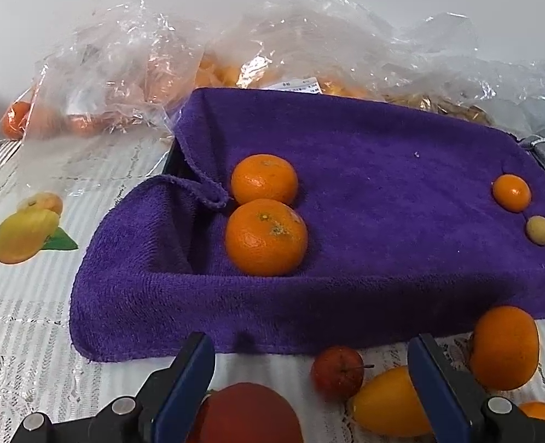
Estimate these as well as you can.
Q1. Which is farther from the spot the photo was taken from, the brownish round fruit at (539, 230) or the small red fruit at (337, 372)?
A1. the brownish round fruit

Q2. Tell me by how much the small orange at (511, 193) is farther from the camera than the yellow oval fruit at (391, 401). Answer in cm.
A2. around 12.4 centimeters

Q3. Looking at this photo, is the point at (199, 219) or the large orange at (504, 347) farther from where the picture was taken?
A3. the point at (199, 219)

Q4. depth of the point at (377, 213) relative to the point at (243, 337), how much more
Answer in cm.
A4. around 8.1 centimeters

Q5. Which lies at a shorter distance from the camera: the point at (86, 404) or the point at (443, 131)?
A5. the point at (86, 404)

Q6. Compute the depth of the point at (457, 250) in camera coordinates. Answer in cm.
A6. around 19.9 centimeters

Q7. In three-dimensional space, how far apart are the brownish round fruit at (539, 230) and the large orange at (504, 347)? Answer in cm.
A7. around 14.9 centimeters

